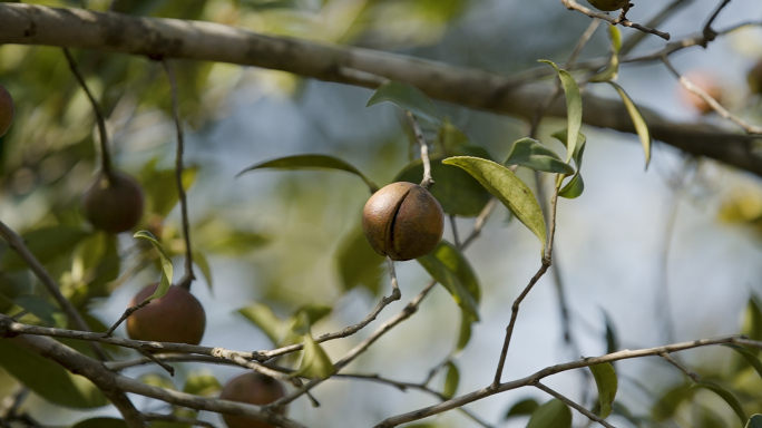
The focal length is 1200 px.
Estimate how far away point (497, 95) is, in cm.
58.2
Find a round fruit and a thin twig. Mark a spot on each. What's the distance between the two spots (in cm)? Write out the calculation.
Round fruit: at (402, 221), depth ~ 41.0 cm
Thin twig: at (179, 175), depth ~ 48.8 cm
Offset across the image ~ 9.1 cm
Depth offset = 48.8 - 41.0 = 7.8 cm
Straight-line distance = sqrt(offset across the image**2 + depth offset**2) = sqrt(9.1**2 + 7.8**2) = 12.0 cm
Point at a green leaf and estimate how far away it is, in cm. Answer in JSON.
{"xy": [310, 165], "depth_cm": 49.3}
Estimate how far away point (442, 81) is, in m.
0.57
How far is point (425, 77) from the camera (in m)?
0.57
